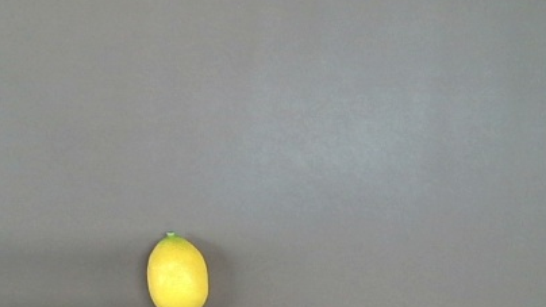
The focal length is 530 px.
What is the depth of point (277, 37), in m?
0.572
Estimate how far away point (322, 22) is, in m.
0.570
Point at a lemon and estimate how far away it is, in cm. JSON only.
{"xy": [176, 264], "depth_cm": 54.2}
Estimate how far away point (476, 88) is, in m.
0.568
